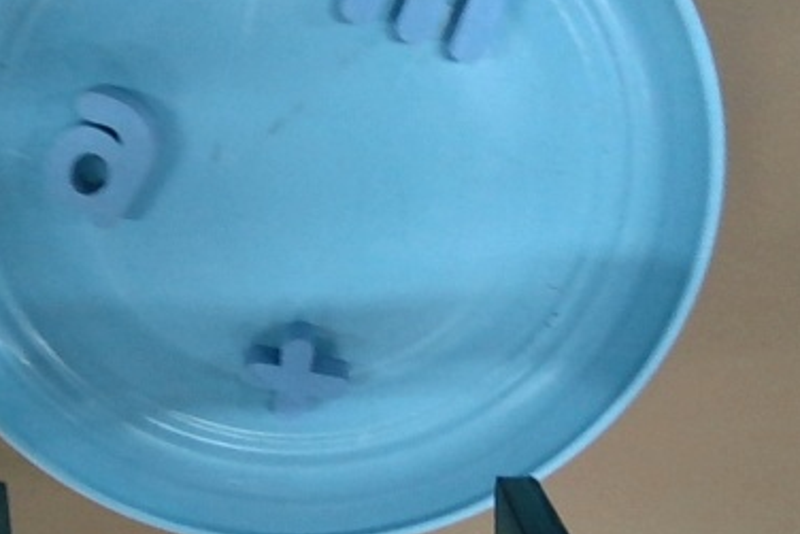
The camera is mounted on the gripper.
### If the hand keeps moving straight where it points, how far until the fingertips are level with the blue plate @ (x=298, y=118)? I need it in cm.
5.0 cm

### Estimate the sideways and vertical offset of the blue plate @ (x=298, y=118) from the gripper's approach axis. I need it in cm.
right: 0.9 cm, then up: 7.4 cm

